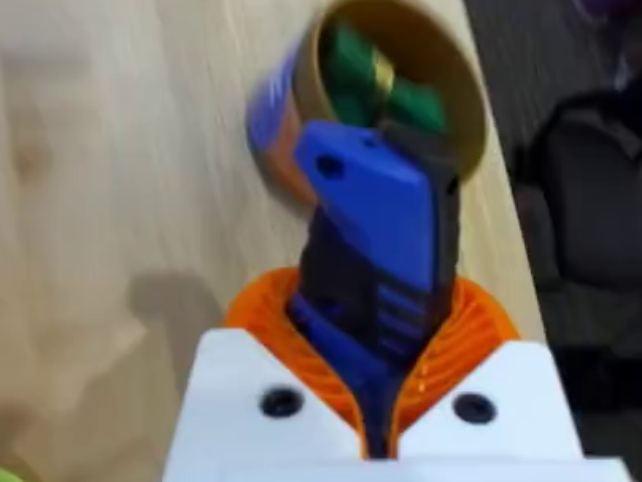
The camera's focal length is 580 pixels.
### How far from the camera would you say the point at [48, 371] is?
0.293 meters.

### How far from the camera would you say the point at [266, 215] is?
0.380 meters.

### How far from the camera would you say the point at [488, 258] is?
0.522 meters.

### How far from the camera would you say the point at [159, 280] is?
0.333 meters.

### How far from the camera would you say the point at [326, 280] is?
0.166 meters.

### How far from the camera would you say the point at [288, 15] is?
0.423 meters.

